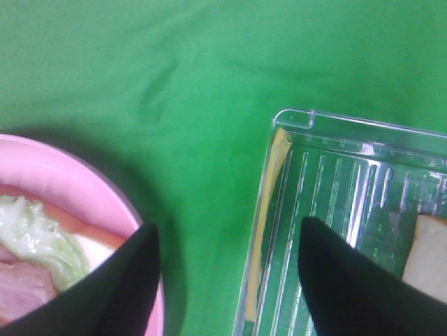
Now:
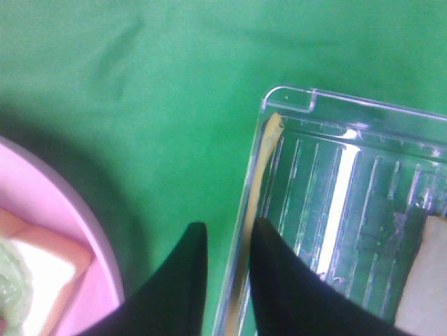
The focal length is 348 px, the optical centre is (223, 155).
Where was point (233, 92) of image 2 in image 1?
[249, 115]
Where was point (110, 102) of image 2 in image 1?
[151, 125]
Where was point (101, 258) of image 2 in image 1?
hidden
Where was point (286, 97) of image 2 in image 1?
[291, 117]
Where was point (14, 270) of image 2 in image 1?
[76, 259]
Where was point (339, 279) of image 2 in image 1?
hidden
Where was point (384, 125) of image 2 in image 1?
[376, 139]
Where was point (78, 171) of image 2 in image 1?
[125, 181]
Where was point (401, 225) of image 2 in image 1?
[396, 224]
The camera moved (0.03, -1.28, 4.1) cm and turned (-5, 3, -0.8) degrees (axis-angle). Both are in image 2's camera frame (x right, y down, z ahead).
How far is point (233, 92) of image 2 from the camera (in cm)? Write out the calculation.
In image 1: (249, 115)
Lens distortion: small
Without the rotation = (249, 115) rotated by (5, -3, 0.8) degrees = (232, 84)
Disparity in y = 84 − 92 = -8 px, too small to triangulate
Estimated depth ≈ 19.0 cm
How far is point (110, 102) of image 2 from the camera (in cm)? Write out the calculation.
In image 1: (151, 125)
Lens distortion: small
Without the rotation = (151, 125) rotated by (5, -3, 0.8) degrees = (131, 92)
Disparity in x = 131 − 110 = 21 px
Pixels from centre = 131 − 223 = -92 px
Depth = (focal length × move right − pixels from centre × move ahead) / disparity = (348 × 0.03 − (-92) × 4.1) / 21 = (10.44 − (-377.2)) / 21 = 387.64 / 21 = 18.5 cm
